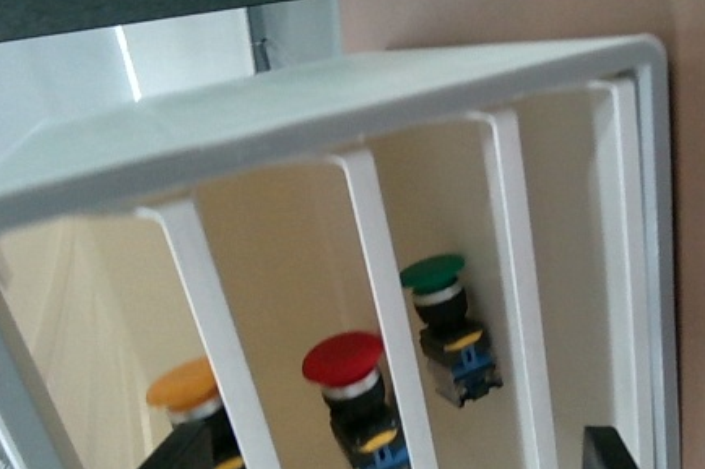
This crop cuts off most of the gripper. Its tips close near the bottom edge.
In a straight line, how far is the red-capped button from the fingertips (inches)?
5.1
